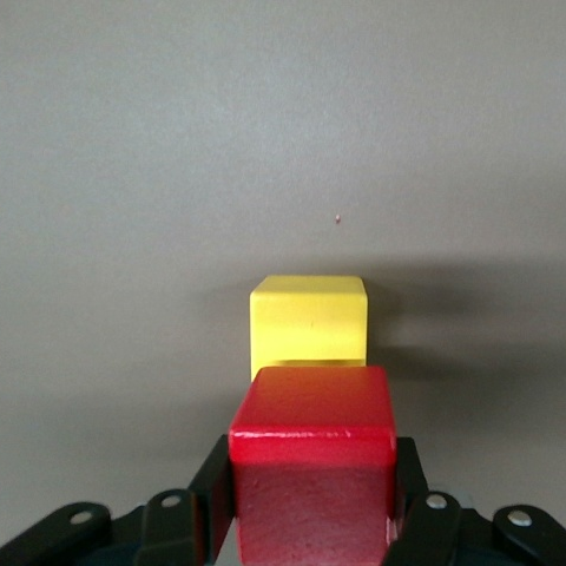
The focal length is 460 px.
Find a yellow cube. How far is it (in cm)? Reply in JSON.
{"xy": [308, 324], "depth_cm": 18.5}
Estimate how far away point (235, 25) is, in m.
0.21
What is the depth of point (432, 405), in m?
0.25
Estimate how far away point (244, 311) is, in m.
0.23
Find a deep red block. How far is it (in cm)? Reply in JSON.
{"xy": [311, 460], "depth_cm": 13.6}
